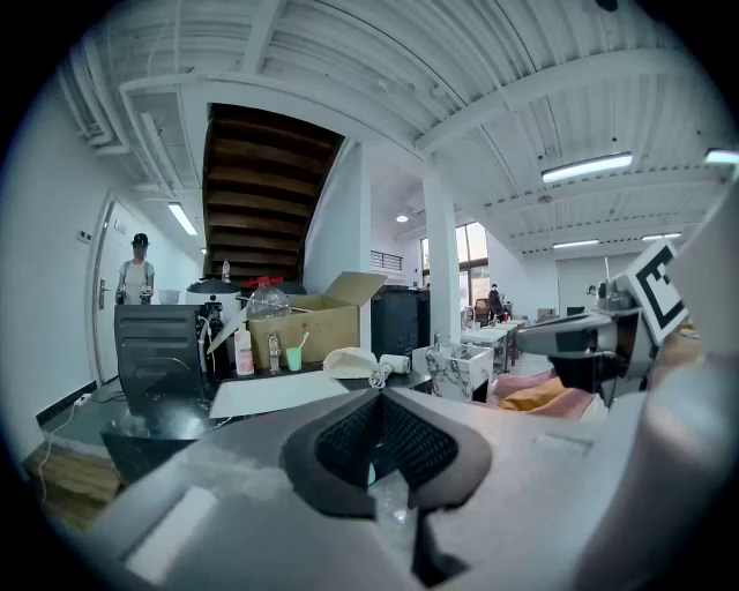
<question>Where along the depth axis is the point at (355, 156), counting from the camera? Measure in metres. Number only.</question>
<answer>1.40</answer>
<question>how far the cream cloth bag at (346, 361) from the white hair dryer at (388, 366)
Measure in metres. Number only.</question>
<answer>0.17</answer>
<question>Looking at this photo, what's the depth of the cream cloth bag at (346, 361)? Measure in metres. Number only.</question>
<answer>0.67</answer>
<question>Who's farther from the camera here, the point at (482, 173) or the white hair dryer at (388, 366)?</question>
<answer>point at (482, 173)</answer>
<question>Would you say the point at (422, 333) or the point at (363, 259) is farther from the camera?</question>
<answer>point at (422, 333)</answer>
